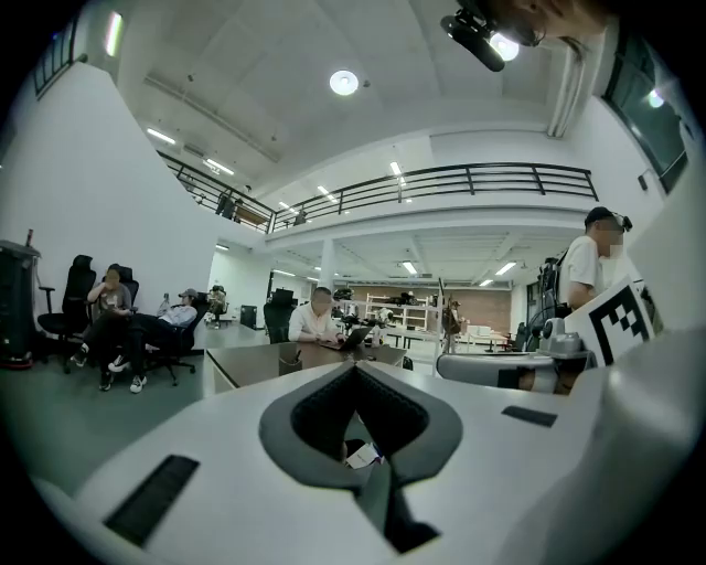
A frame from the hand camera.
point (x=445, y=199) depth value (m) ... 2.22
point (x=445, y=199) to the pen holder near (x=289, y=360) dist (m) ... 2.80
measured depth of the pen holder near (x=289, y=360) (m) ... 0.65
